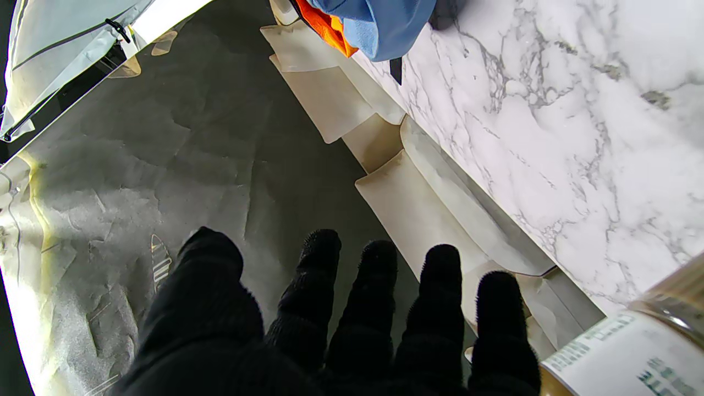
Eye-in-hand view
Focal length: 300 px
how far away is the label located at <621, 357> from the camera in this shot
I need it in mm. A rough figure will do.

123 millimeters

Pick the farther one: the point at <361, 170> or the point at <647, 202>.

the point at <361, 170>

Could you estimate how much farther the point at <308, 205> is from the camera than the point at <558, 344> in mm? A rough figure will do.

175 millimeters

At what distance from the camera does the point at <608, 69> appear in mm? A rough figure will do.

159 millimeters

